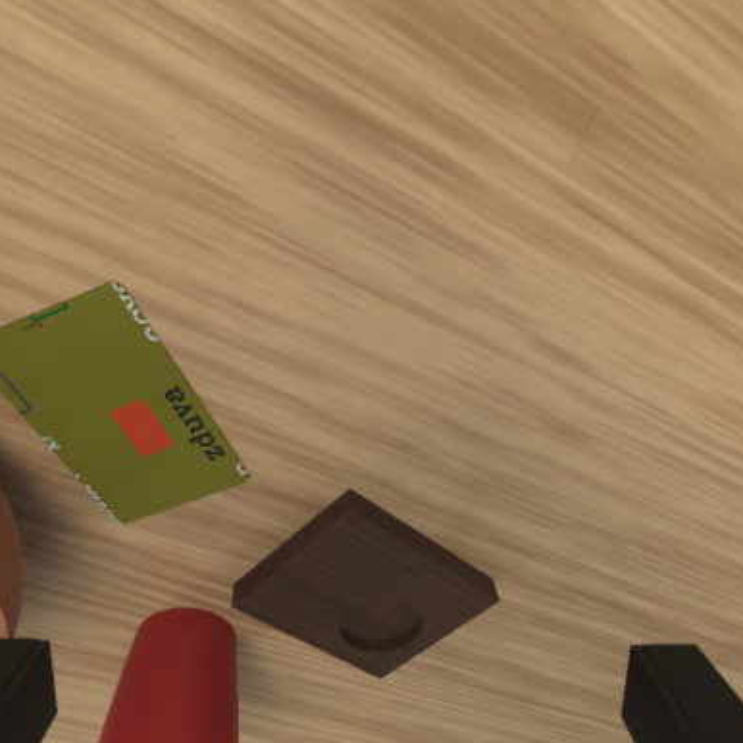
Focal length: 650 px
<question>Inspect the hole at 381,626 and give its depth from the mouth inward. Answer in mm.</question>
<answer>~6 millimeters.</answer>
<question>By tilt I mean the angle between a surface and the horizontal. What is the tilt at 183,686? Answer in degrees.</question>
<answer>~85°.</answer>
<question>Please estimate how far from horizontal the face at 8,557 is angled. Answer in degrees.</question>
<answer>~79°.</answer>
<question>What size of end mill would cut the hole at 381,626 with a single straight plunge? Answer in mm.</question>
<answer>~34 millimeters.</answer>
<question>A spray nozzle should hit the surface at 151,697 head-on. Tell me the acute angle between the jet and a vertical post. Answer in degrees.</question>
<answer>~85°.</answer>
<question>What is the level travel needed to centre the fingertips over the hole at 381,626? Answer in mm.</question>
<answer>~142 millimeters.</answer>
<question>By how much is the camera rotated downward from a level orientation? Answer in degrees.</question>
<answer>~55°.</answer>
